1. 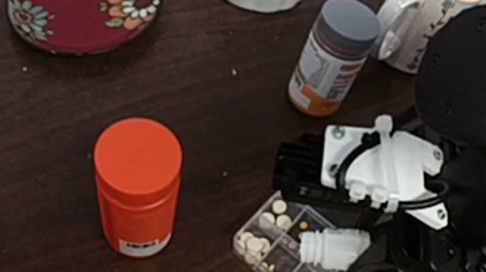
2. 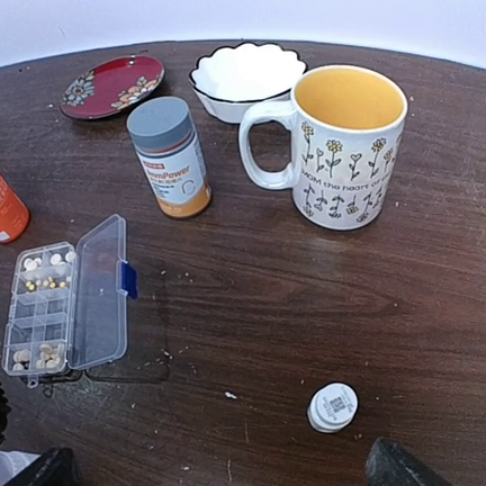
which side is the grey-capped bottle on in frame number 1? Right.
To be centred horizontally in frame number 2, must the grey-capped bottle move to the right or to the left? Right.
